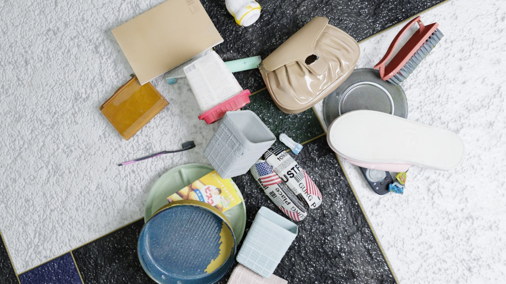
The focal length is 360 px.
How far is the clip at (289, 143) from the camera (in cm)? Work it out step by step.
Endpoints: (280, 133), (300, 151)
Actual span: about 5.8 cm
Apparent span = sqrt((300 - 280)^2 + (151 - 133)^2) = 27 px
Depth = focal length * actual span / apparent span = 360 * 5.8 / 27 = 77.3 cm
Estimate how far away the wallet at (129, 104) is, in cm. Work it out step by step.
Endpoints: (112, 124), (154, 87)
Actual span: about 13.0 cm
Apparent span = sqrt((154 - 112)^2 + (124 - 87)^2) = 56 px
Depth = focal length * actual span / apparent span = 360 * 13.0 / 56 = 83.6 cm
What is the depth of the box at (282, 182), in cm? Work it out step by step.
Endpoints: (265, 151), (316, 208)
Actual span: about 16.3 cm
Apparent span = sqrt((316 - 265)^2 + (208 - 151)^2) = 76 px
Depth = focal length * actual span / apparent span = 360 * 16.3 / 76 = 77.2 cm
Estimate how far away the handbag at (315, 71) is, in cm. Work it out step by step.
Endpoints: (273, 100), (350, 36)
Actual span: about 20.9 cm
Apparent span = sqrt((350 - 273)^2 + (100 - 36)^2) = 100 px
Depth = focal length * actual span / apparent span = 360 * 20.9 / 100 = 75.2 cm
